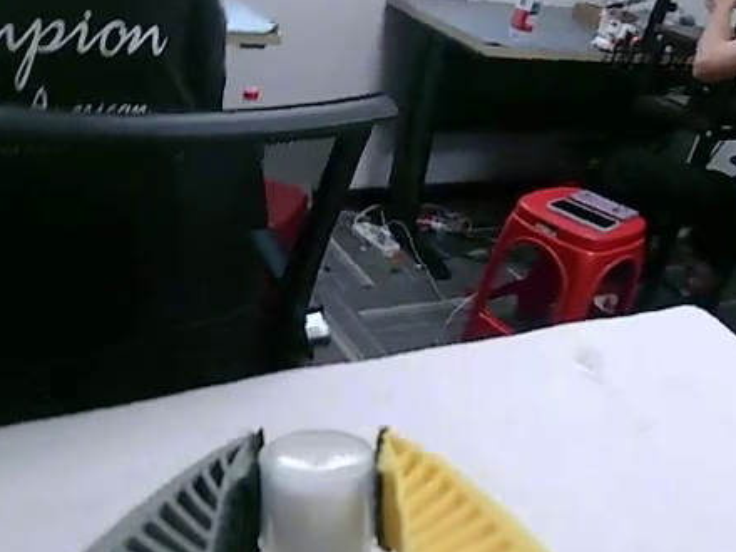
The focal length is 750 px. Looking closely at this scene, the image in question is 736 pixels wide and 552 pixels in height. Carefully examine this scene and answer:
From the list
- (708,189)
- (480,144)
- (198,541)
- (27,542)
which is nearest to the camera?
(198,541)

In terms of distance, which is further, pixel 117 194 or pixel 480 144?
pixel 480 144

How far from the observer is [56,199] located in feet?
2.072

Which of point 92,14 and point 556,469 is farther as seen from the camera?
point 92,14

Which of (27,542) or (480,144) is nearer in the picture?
(27,542)

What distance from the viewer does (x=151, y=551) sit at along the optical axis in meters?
0.094

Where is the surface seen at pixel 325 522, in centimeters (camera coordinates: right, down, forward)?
(-0.7, 4.0, 12.1)

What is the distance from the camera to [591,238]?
173.6 centimetres

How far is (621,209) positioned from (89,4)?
1.486 meters

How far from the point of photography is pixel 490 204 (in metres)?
2.786

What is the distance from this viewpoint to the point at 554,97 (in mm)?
2568

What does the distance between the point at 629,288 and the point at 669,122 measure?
483 millimetres

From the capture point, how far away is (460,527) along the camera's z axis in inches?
4.13

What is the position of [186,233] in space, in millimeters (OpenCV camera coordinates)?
(-171, -40, 707)

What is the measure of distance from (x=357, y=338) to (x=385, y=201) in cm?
83.2

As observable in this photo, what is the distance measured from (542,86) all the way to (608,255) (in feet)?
3.157

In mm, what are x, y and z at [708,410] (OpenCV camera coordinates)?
(290, 115, 652)

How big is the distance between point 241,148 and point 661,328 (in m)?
0.448

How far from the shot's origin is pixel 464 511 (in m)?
0.109

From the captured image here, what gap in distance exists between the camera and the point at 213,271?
757 mm

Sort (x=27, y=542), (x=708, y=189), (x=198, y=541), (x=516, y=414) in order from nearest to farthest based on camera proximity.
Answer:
(x=198, y=541)
(x=27, y=542)
(x=516, y=414)
(x=708, y=189)

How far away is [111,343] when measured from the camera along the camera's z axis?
29.05 inches

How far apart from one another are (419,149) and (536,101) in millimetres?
444
